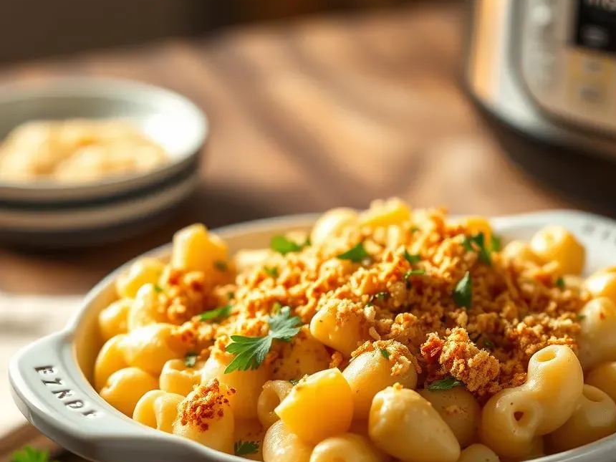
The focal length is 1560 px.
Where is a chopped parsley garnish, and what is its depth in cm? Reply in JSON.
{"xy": [263, 343], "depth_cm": 47.3}
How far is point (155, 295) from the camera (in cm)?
51.4
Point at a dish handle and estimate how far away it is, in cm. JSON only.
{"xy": [85, 411], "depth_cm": 44.7}
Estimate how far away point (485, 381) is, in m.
0.460
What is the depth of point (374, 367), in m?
0.457
